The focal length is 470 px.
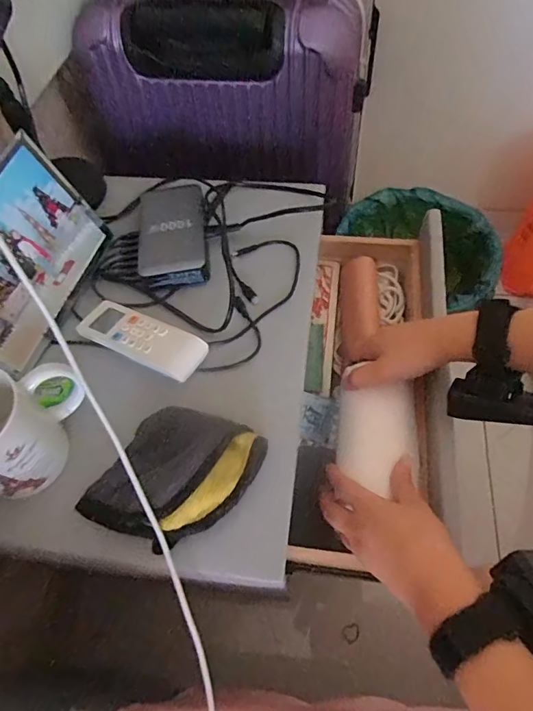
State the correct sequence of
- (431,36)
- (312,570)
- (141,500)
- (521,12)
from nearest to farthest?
(141,500)
(312,570)
(521,12)
(431,36)

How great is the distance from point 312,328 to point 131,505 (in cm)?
30.0

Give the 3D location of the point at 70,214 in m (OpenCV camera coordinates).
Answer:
(-0.199, -0.144, 0.473)

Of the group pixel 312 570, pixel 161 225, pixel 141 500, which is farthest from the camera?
pixel 161 225

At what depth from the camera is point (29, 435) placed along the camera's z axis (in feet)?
1.186

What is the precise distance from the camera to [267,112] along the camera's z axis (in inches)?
23.75

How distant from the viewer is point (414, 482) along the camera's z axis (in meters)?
0.398

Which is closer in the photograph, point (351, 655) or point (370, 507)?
point (370, 507)

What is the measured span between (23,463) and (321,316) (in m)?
0.374

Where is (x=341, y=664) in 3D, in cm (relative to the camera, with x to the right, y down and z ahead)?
(11.1, 45.5, 68.7)

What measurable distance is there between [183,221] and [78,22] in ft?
1.031

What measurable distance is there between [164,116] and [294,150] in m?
0.178

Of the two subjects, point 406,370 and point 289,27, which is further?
point 289,27

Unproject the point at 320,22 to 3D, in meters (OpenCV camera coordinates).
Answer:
(0.061, -0.378, 0.530)

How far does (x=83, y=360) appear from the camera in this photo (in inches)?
18.14

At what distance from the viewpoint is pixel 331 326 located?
0.588 m

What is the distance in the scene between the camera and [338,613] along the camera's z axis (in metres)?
0.727

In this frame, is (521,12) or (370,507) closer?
(370,507)

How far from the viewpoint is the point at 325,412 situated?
0.525 metres

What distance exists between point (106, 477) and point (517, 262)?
2.945 ft

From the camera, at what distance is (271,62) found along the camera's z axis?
56.1cm

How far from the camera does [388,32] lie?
33.33 inches

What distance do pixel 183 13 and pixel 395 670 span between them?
0.925 meters
